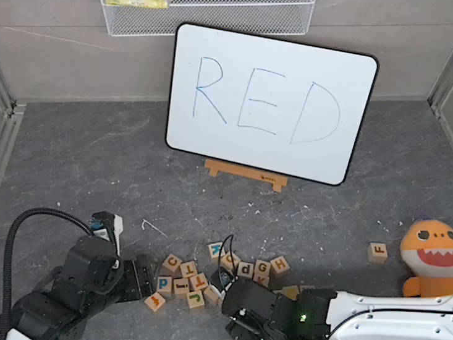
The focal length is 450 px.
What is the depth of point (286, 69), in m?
0.914
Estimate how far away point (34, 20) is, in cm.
108.0
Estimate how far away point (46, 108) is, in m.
1.224
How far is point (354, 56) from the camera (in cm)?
89.1
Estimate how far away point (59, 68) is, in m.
1.188
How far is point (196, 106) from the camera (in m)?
1.008
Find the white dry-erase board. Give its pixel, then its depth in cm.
(240, 98), 98.1 cm
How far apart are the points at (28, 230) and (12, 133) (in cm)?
31.5
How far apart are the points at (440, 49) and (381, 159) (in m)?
0.322
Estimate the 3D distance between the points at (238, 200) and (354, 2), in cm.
53.1
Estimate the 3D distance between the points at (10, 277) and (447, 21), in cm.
108.0
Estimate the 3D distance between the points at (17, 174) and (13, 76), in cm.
28.2
